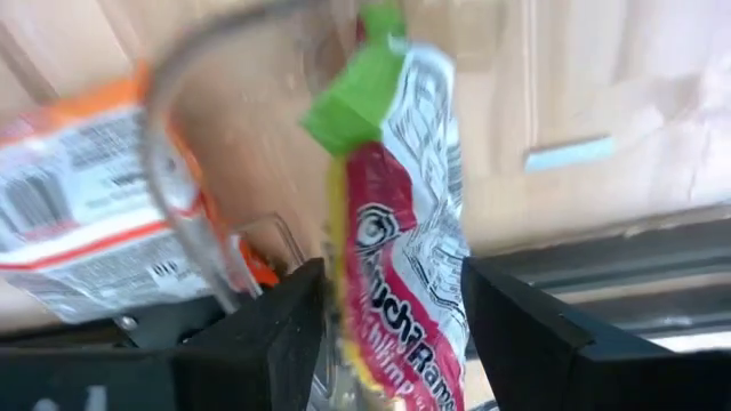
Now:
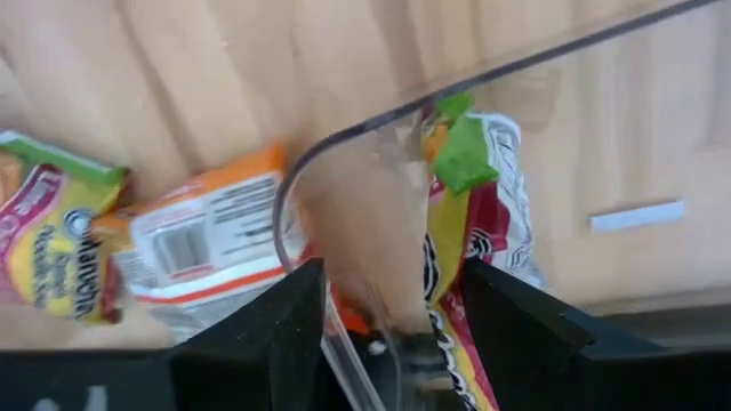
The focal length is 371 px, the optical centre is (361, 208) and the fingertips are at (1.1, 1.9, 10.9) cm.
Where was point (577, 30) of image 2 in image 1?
out of view
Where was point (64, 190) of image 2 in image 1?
out of view
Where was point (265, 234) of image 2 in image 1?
[142, 182]
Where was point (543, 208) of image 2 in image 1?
[474, 146]
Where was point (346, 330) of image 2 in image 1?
[258, 285]
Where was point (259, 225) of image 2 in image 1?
[133, 171]
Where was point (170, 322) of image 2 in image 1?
[36, 290]
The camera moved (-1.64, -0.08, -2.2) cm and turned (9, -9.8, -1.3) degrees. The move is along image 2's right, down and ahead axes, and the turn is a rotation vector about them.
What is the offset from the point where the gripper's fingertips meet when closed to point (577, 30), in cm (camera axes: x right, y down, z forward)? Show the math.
Same point in image 1: out of view, so can't triangulate
Estimated depth: about 16.0 cm
Right of the camera = (x - centre x) * depth / focal length = (577 - 361) * 16.0 / 371 = 9.3 cm
Down from the camera = (y - centre y) * depth / focal length = (30 - 208) * 16.0 / 371 = -7.7 cm
Offset = (right, down, depth) - fingertips = (9.3, -7.7, 16.0) - (1.1, 1.9, 10.9) = (8.2, -9.6, 5.1) cm
Between the fingers? no
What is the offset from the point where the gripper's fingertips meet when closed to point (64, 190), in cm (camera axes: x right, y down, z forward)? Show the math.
Same point in image 1: out of view, so can't triangulate
Estimated depth: about 21.2 cm
Right of the camera: about -17.2 cm
Down from the camera: about -1.0 cm
Offset = (right, down, depth) - fingertips = (-17.2, -1.0, 21.2) - (1.1, 1.9, 10.9) = (-18.3, -2.9, 10.3) cm
Between the fingers? no
